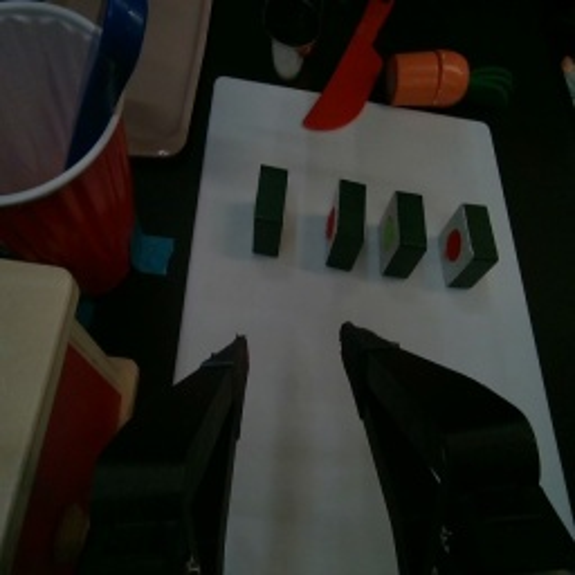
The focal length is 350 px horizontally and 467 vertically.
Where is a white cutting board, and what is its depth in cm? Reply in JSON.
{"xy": [306, 495], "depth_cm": 20.6}
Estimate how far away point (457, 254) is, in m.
0.249
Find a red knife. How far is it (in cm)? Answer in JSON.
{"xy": [351, 86], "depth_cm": 31.5}
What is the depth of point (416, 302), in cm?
25.5
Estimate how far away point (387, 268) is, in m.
0.250
